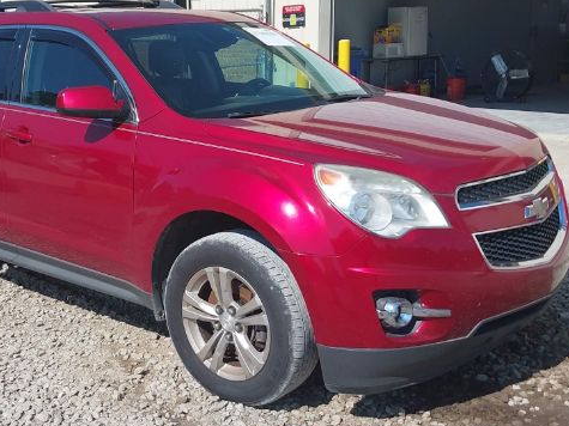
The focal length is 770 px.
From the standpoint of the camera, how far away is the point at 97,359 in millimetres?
4065

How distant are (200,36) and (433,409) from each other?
91.8 inches

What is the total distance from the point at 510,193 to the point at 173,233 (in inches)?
60.2

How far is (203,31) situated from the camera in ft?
14.3

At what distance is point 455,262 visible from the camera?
311cm

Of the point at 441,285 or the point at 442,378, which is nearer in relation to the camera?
the point at 441,285

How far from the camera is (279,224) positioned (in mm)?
3141

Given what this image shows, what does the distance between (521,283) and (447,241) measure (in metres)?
0.46

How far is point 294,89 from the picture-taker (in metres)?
4.31

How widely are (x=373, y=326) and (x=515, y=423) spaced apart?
88cm

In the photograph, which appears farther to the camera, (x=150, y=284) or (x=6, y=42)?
(x=6, y=42)

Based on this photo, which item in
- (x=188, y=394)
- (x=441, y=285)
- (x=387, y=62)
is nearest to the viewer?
(x=441, y=285)

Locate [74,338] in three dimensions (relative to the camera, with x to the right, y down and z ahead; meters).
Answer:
(-1.20, 0.72, 4.33)

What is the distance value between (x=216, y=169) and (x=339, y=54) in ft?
30.9

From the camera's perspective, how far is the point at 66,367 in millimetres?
3962

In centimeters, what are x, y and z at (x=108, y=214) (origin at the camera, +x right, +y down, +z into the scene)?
(-88, 1, 380)

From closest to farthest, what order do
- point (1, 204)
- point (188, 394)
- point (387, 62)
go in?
point (188, 394) → point (1, 204) → point (387, 62)

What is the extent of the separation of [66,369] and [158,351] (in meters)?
0.50

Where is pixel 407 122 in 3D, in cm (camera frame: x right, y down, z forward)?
(60, -45, 383)

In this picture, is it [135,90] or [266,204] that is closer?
[266,204]

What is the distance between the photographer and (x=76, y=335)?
14.3ft

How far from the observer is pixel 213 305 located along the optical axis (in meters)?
3.52

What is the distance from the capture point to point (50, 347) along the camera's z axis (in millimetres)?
4203
